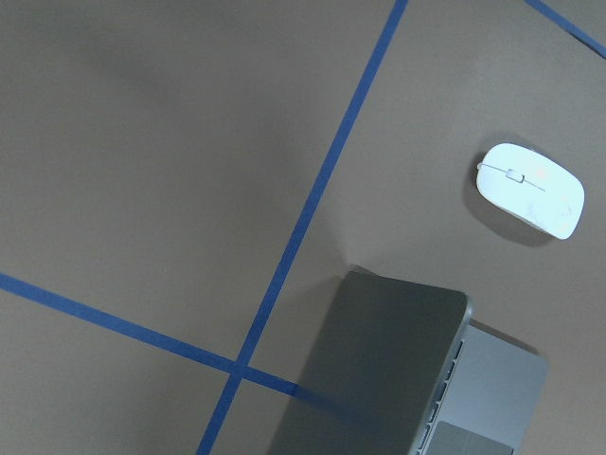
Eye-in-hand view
> Which one's further back, pixel (x=86, y=361) or pixel (x=360, y=42)?
Farther: pixel (x=360, y=42)
> Which one's further back, pixel (x=305, y=140) or pixel (x=402, y=435)?
Farther: pixel (x=305, y=140)
> Given 50 cm, is pixel (x=204, y=245) nearer the camera than that? (Y/N)
Y
> What's the camera depth reading for pixel (x=133, y=211) in centimeters?
About 32.3 cm from the camera.
